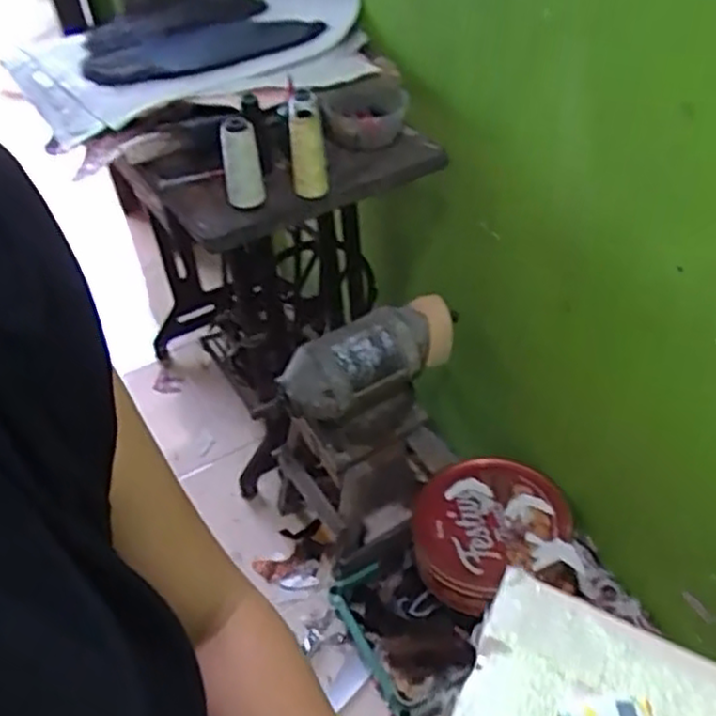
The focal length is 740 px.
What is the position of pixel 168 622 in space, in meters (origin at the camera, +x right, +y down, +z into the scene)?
(-0.069, 0.097, 0.272)

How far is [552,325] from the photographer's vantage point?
1132 mm

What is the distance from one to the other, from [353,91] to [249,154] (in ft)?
0.866

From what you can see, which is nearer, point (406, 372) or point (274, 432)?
point (406, 372)

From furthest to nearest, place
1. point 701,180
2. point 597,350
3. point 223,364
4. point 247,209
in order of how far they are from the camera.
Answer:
point 223,364
point 597,350
point 247,209
point 701,180

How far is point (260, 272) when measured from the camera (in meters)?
1.402

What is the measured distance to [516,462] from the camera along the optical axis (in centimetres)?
130.5

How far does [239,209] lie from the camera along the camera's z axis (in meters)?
0.981

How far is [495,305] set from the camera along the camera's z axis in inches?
47.59

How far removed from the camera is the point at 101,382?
0.226 metres

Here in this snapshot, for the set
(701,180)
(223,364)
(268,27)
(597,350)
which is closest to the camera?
(701,180)

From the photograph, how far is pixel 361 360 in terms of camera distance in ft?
3.603

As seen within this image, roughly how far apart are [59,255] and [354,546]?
4.017 ft

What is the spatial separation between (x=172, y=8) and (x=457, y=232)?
0.693 m

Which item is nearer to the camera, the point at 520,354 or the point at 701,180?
the point at 701,180

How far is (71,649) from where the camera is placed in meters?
0.223

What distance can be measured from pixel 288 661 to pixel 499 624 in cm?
22.5

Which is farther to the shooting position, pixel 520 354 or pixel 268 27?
pixel 268 27

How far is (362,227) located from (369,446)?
0.390 metres

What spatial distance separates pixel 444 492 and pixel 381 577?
20.2cm

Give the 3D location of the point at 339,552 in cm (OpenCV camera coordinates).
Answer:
(-3.4, 36.1, 137.8)

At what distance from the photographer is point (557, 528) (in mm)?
1209

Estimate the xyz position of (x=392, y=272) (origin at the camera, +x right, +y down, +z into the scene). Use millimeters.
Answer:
(64, -158, 1382)
